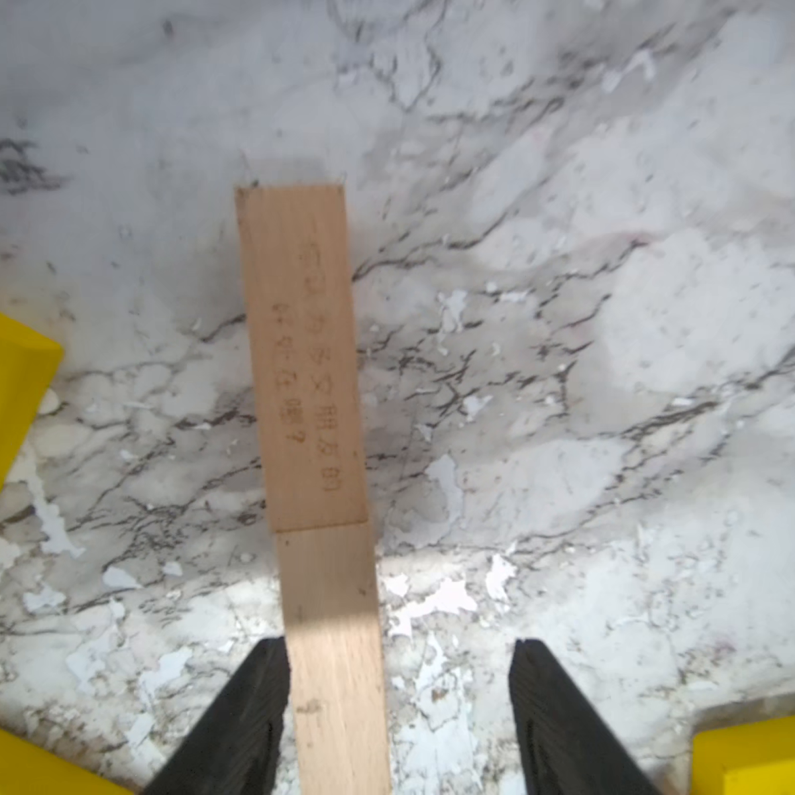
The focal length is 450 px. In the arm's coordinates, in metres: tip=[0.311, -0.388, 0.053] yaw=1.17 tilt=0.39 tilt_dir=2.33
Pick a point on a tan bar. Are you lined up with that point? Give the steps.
Tan bar: pixel (336, 655)
Where the gripper would land: (384, 614)
Error right in the picture ≈ -0.012 m
Error up in the picture ≈ -0.010 m
Picture right, in the arm's axes = (cos(yaw), sin(yaw)) = (cos(1.17), sin(1.17)) = (0.390, 0.921)
Picture up, in the arm's axes = (-sin(yaw), cos(yaw)) = (-0.921, 0.390)
Move = error right * picture right + error up * picture up = -0.012 * (0.390, 0.921) + (-0.010) * (-0.921, 0.390) = (0.005, -0.015) m
Goal = tip + move = (0.311, -0.388) + (0.005, -0.015) = (0.316, -0.403) m
Length of the move = sqrt(0.005^2 + (-0.015)^2) = 0.016 m
Lined up (within 0.02 m)? 0.016 < 0.02, so yes
